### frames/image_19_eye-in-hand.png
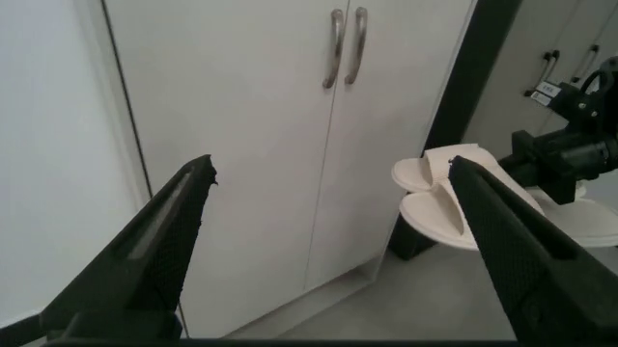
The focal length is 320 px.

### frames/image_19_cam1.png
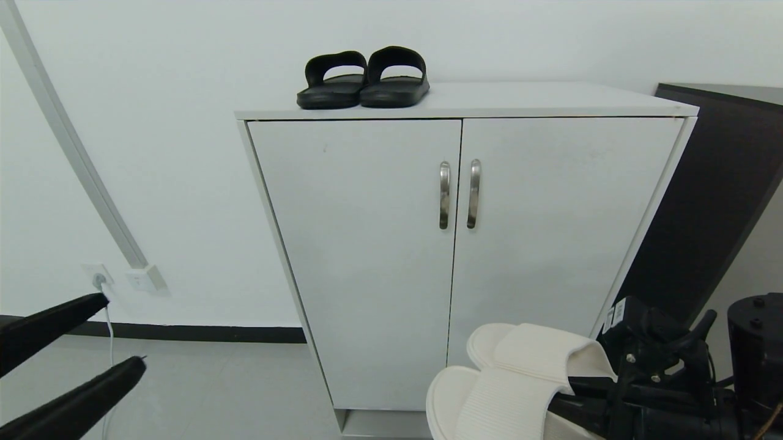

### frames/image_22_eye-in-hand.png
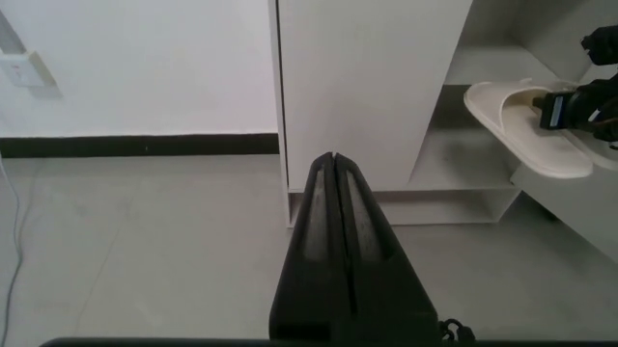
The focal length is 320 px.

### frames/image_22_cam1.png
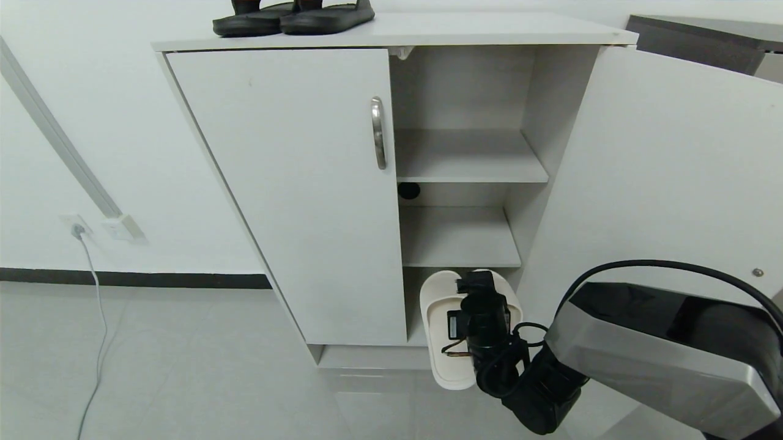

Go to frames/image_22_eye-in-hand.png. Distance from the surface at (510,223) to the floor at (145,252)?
Straight-line distance, the floor at (145,252) to the surface at (510,223): 70cm.

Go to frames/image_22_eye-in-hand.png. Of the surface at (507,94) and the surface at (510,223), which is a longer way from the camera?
Of the two, the surface at (507,94) and the surface at (510,223), the farther is the surface at (510,223).

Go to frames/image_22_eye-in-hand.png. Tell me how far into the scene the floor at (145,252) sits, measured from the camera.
By my estimate, the floor at (145,252) is 56cm from the camera.

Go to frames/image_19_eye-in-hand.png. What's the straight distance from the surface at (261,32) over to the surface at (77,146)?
distance from the surface at (261,32) to the surface at (77,146) is roughly 15cm

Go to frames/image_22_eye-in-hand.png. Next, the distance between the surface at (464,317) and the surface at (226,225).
A straight line from the surface at (464,317) to the surface at (226,225) would be 44cm long.

